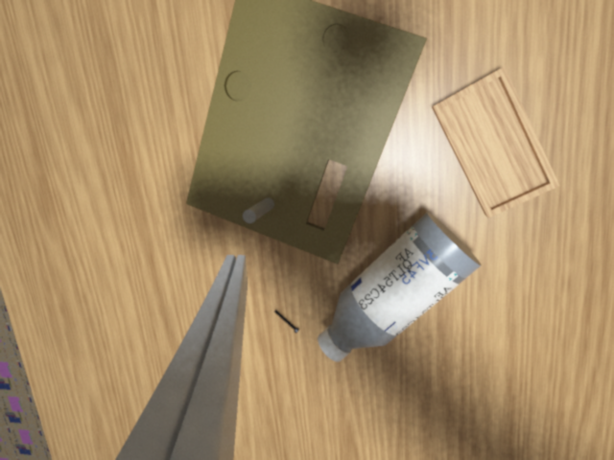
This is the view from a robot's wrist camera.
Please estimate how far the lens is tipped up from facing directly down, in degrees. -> 19
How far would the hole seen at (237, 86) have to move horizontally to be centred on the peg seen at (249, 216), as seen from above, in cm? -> 10.4
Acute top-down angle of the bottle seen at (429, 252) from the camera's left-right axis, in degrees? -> 48
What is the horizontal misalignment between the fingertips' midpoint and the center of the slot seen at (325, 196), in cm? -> 1.0
